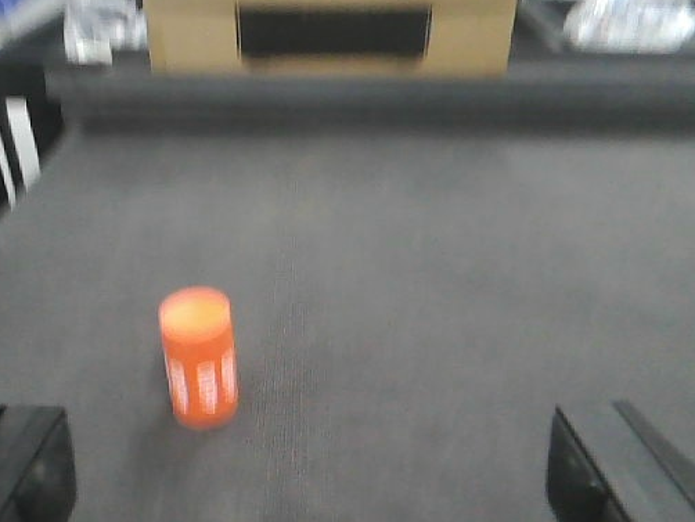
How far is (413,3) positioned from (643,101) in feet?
1.07

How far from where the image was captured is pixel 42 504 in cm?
9.6

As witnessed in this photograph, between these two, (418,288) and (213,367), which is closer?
(213,367)

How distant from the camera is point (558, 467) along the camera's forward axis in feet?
0.34

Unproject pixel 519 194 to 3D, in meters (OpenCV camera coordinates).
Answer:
(0.191, -0.074, 0.774)

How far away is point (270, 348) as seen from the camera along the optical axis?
20.93 inches

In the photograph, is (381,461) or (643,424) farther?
(381,461)

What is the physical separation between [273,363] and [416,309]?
0.14 m

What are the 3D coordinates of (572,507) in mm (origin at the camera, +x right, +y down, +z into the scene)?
(31, 34, 99)

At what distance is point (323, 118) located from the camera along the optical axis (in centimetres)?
90.6

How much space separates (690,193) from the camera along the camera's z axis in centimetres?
79.7

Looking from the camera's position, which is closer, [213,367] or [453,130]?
[213,367]

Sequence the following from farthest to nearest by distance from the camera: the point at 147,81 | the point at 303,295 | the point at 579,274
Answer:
the point at 147,81
the point at 579,274
the point at 303,295

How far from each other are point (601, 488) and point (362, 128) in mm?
851

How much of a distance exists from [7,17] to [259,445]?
1.38 metres

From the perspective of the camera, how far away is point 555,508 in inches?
4.27

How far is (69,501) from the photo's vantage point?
0.366 feet

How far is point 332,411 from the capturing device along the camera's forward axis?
0.48 meters

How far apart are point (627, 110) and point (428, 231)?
0.40 meters

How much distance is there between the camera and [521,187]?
78.8cm

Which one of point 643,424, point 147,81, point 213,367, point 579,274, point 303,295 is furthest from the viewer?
point 147,81

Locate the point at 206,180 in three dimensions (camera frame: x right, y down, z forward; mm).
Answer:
(-162, -93, 776)

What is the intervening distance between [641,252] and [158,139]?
583 millimetres
